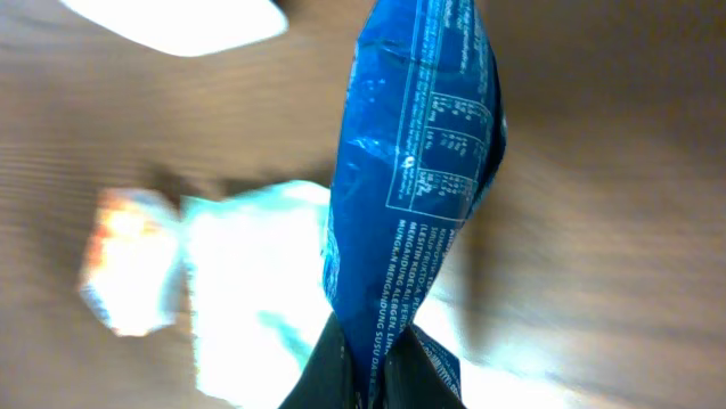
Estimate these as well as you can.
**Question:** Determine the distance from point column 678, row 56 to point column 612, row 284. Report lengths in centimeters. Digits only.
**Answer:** 8.5

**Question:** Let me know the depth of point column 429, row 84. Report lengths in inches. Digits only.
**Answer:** 2.6

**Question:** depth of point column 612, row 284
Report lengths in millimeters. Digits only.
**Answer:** 143

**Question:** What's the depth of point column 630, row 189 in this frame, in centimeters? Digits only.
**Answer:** 13.8

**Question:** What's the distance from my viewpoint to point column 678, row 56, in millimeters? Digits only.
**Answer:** 129

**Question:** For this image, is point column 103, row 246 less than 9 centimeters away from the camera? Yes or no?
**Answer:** no

